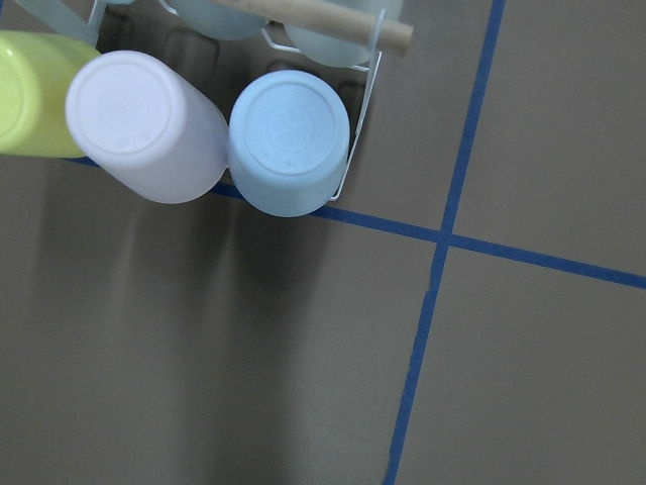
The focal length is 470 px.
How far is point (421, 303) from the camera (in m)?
0.376
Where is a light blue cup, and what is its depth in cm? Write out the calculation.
Pixel: (290, 123)
Opposite edges: (229, 143), (348, 143)
Size in the image = 348 − 229 = 119 px
Real size ≈ 5.7 cm
Depth = focal length × real size / size in the image = 470 × 5.7 / 119 = 22.5 cm
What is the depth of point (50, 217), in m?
0.380
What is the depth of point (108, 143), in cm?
22.2
